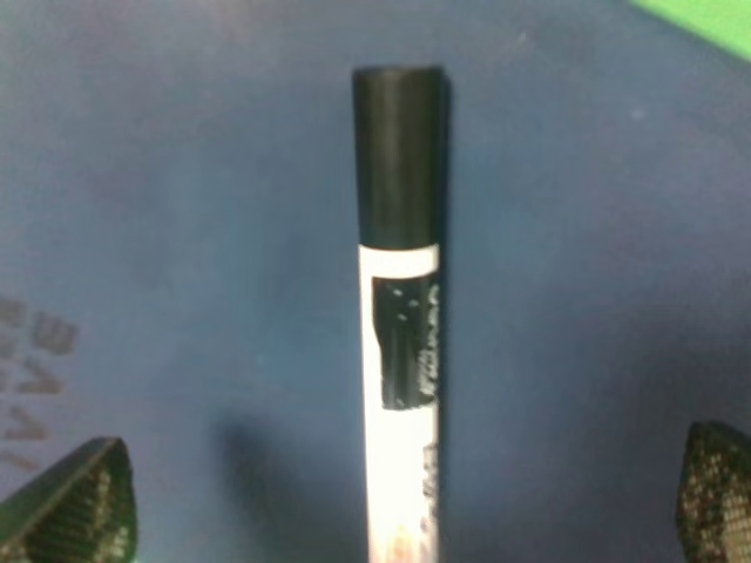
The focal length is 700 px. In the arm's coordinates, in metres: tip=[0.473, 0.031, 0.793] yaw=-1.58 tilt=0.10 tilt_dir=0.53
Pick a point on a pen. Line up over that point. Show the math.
Pen: at (399, 305)
Going straight down, the gripper lands at: (401, 409)
Offset right in the image: about 0.000 m
Offset up in the image: about 0.022 m
Image right, in the arm's axes = (cos(yaw), sin(yaw)) = (cos(-1.58), sin(-1.58)) = (-0.009, -1.000)
Image up, in the arm's axes = (-sin(yaw), cos(yaw)) = (1.000, -0.009)
Move = offset right * image right + offset up * image up = 0.000 * (-0.009, -1.000) + 0.022 * (1.000, -0.009) = (0.022, 0.000) m
Target = tip + move = (0.473, 0.031) + (0.022, 0.000) = (0.495, 0.031) m
Distance to move = sqrt(0.022^2 + 0.000^2) = 0.022 m
Lined up before moving (within 0.02 m)? 0.022 >= 0.02, so no
